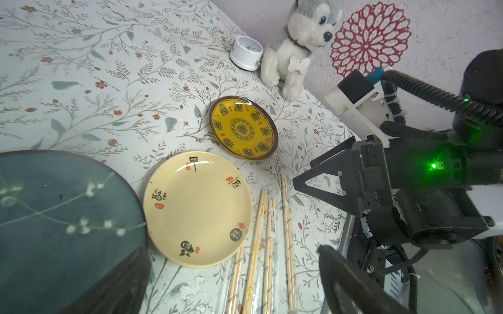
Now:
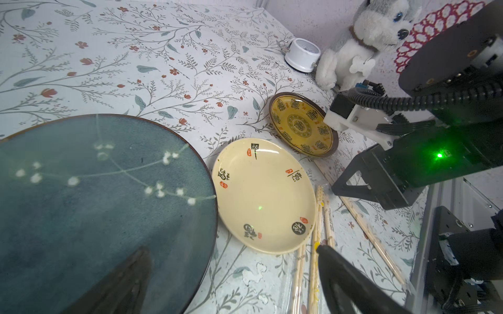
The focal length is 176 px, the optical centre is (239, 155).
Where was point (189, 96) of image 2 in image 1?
[120, 112]
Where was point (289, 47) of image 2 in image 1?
[232, 45]
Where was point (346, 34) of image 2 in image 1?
[283, 34]
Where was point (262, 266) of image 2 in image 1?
[200, 278]
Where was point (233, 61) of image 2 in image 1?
[172, 64]
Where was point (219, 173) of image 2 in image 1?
[154, 195]
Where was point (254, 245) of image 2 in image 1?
[189, 262]
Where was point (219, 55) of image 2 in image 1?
[155, 60]
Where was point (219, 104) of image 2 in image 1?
[156, 116]
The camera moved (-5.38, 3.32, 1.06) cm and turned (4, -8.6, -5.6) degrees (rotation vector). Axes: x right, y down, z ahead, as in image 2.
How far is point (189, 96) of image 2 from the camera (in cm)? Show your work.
Same point in image 1: (120, 112)
Lens distortion: small
With the camera's turn undone = (120, 112) rotated by (-4, 8.6, 5.6) degrees = (160, 119)
Disparity in x = 160 − 189 = -29 px
Pixels from centre = 160 − 239 = -79 px
Depth = (focal length × move right − pixels from centre × move ahead) ÷ disparity = (176 × (-5.38) − (-79) × 1.06) ÷ (-29) = (-946.88 − (-83.74)) ÷ (-29) = -863.14 ÷ (-29) = 29.8 cm
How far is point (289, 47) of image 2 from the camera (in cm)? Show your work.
Same point in image 1: (232, 45)
Lens distortion: small, but non-square pixels can throw off triangulation
Depth by eye ≈ 47.8 cm
